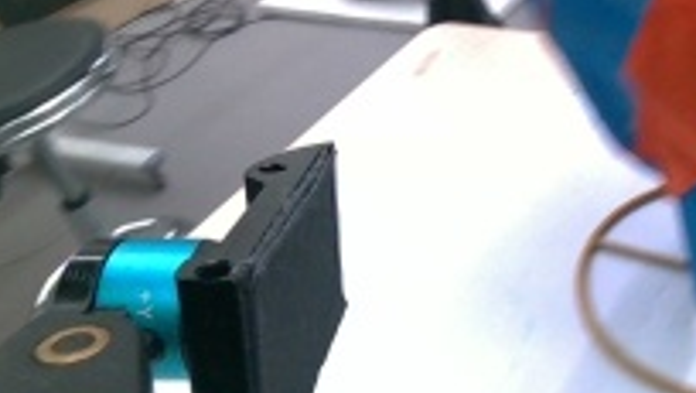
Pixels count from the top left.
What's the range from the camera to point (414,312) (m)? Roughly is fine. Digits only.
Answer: 0.41
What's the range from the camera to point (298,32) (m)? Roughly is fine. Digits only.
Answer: 2.30
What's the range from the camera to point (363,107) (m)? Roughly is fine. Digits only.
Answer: 0.64
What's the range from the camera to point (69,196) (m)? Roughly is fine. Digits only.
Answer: 1.21
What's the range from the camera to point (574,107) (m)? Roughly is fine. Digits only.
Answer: 0.52
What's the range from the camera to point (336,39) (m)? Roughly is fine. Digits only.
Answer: 2.18
